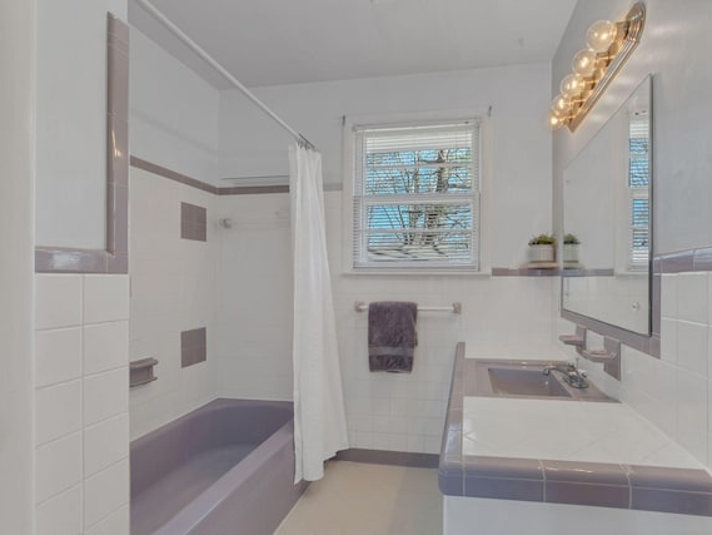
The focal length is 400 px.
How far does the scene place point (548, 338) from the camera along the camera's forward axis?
2.36 metres

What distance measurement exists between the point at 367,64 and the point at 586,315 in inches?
74.8

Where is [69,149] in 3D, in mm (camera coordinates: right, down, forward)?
(-681, -280, 967)

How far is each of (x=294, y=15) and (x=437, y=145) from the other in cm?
112

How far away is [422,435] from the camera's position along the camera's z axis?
2523mm

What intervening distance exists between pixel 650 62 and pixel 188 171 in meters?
2.38

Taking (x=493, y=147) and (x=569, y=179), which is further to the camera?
(x=493, y=147)

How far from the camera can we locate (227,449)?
8.54ft

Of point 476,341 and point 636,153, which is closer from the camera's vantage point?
point 636,153

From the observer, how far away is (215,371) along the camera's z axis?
2.83m

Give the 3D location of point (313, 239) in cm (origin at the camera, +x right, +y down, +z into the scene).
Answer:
(-24, -16, 230)

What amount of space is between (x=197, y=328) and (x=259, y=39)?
1788 mm

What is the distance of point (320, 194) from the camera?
2434 millimetres

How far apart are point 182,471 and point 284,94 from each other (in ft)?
8.08

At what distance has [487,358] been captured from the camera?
79.9 inches

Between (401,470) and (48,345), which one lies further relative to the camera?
(401,470)

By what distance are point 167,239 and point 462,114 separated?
1.96 m

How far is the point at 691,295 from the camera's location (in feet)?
3.02

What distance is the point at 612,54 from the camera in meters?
1.44

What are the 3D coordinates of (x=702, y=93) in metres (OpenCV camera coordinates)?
(0.81, -0.41, 0.90)

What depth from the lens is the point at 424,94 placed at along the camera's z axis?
2.56m

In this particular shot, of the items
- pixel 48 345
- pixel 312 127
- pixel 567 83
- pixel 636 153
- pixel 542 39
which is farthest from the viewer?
pixel 312 127

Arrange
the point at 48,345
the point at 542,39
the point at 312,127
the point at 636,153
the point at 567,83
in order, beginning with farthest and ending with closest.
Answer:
the point at 312,127 → the point at 542,39 → the point at 567,83 → the point at 636,153 → the point at 48,345
